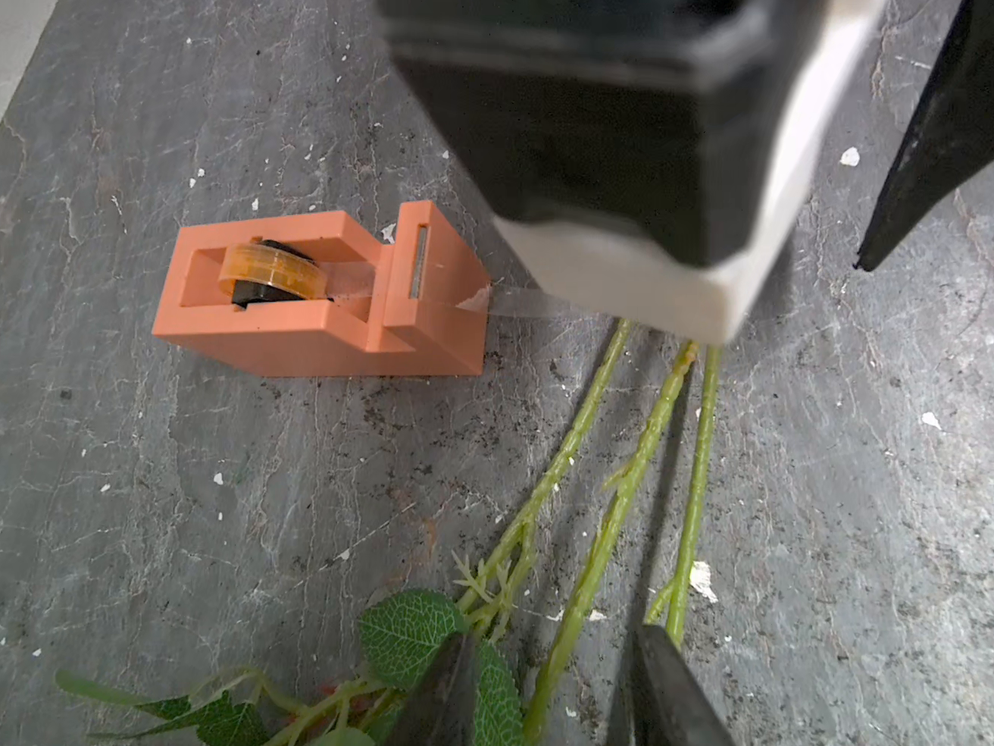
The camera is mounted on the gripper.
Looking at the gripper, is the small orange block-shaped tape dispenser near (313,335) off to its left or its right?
left

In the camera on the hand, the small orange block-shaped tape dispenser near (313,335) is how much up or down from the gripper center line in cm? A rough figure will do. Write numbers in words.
two centimetres up

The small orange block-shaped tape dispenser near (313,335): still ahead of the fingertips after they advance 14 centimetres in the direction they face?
no

